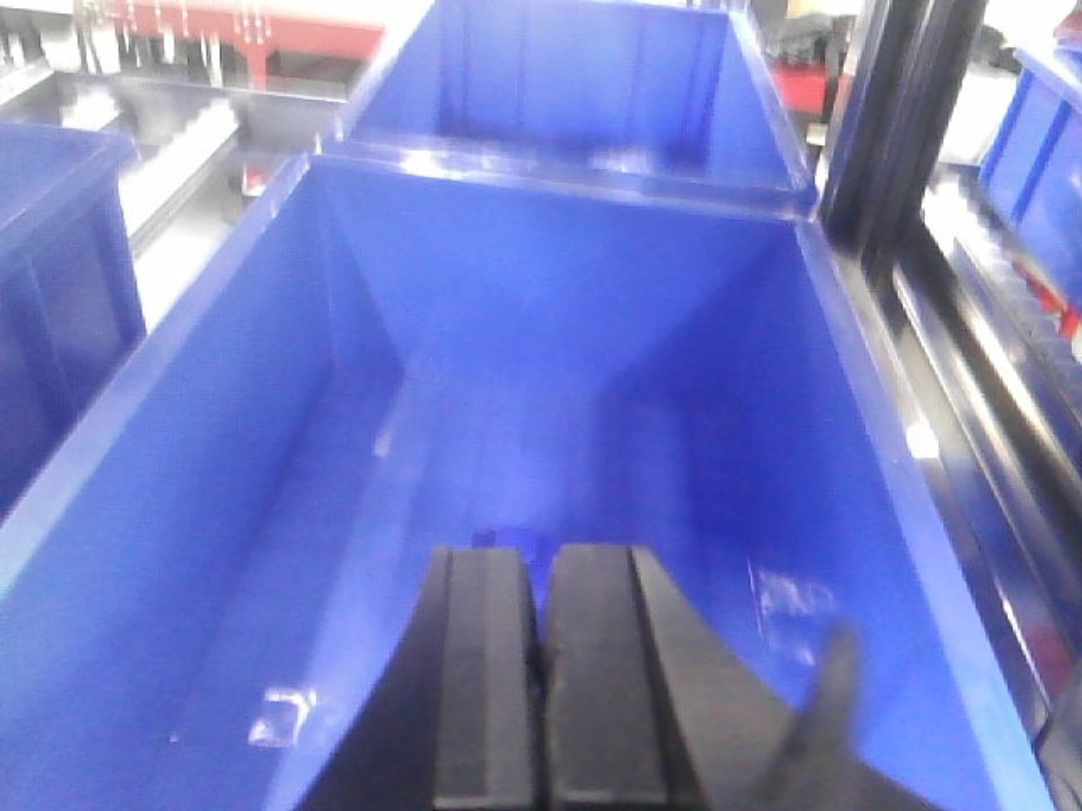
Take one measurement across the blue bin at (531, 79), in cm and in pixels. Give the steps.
Physical size ≈ 35.8 cm
Opposite edges: (380, 57), (785, 116)
Size in the image = √((785 − 380)² + (116 − 57)²) = 409 px
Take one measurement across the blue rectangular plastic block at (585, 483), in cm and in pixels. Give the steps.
Physical size ≈ 35.8 cm
Opposite edges: (36, 483), (922, 483)
Size in the image = 922 − 36 = 886 px
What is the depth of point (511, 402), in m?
0.635
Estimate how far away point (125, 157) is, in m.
0.555
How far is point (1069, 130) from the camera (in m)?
0.884
